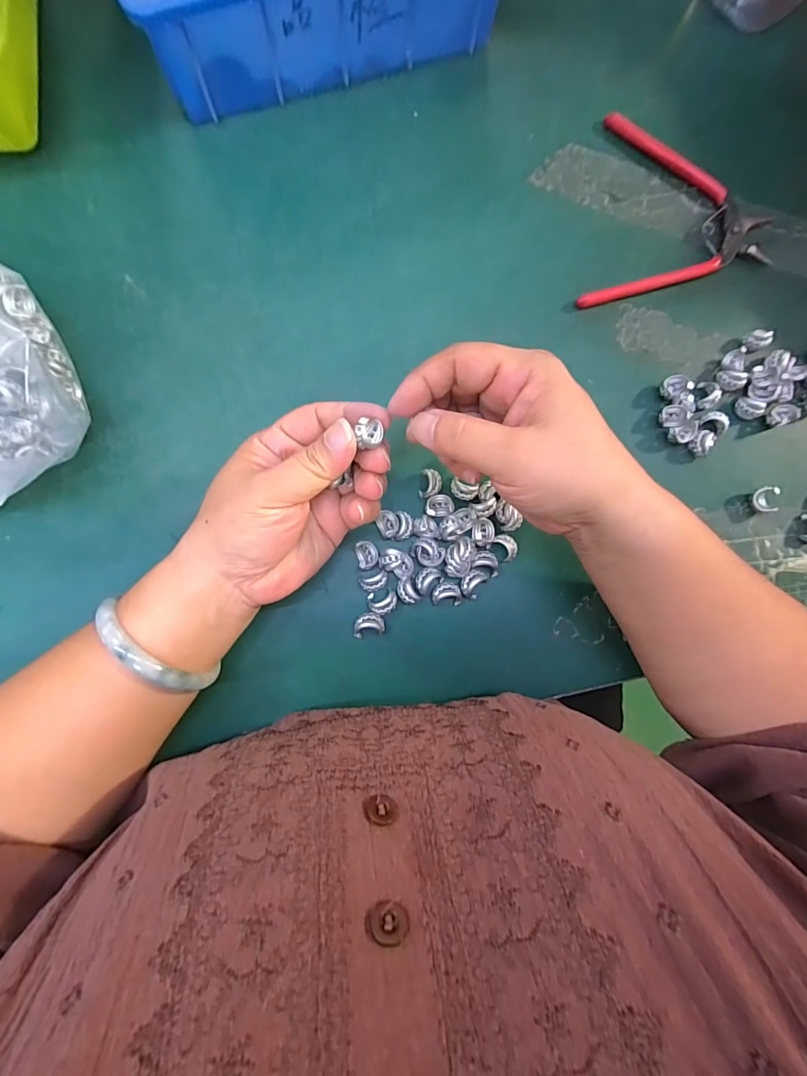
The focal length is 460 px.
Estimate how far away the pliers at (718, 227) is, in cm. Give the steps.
Opposite edges: (604, 118), (768, 262)
Actual span parallel to the image plane: about 15.3 cm
Apparent span = sqrt((768 - 604)^2 + (262 - 118)^2) = 218 px
Distance = focal length * actual span / apparent span = 460 * 15.3 / 218 = 32.3 cm
